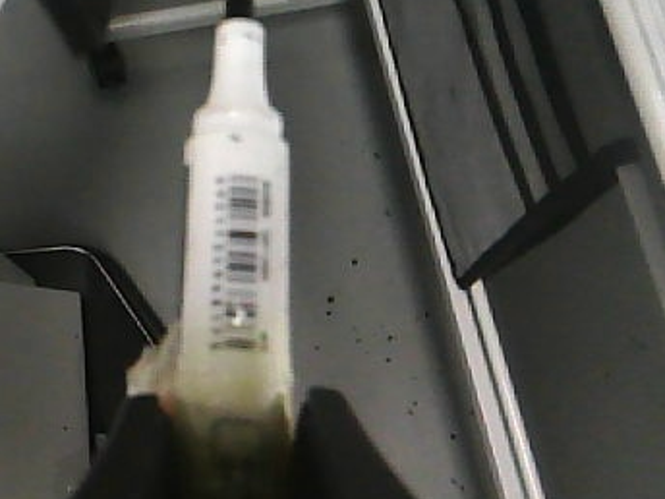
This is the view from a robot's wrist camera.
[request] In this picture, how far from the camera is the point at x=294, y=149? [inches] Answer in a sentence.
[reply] The point at x=294, y=149 has a depth from the camera of 47.7 inches.
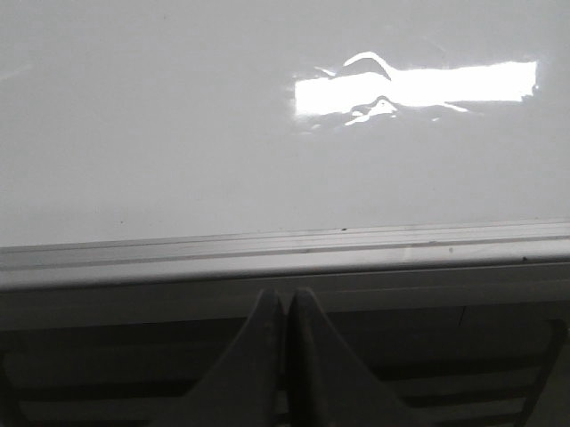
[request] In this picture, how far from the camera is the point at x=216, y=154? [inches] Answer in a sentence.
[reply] The point at x=216, y=154 has a depth from the camera of 8.6 inches.
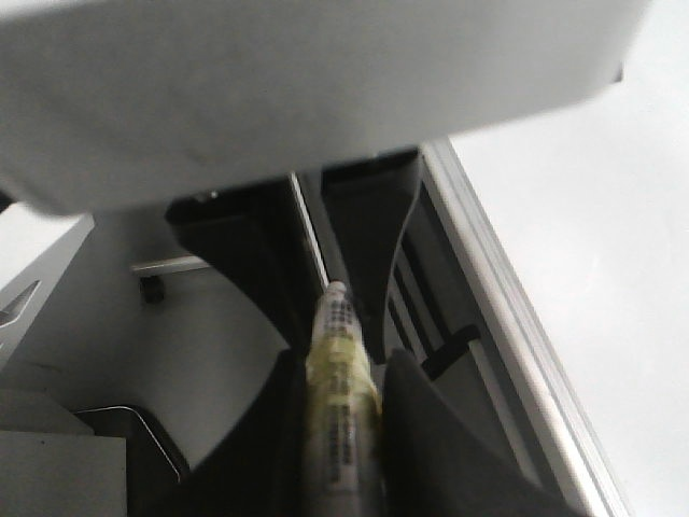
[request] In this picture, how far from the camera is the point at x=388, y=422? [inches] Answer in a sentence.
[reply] The point at x=388, y=422 has a depth from the camera of 3.6 inches.
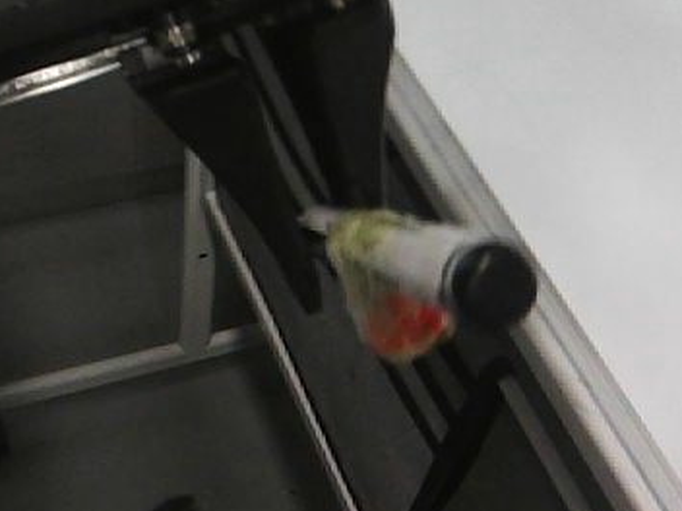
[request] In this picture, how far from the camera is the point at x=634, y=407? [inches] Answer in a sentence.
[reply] The point at x=634, y=407 has a depth from the camera of 13.2 inches.
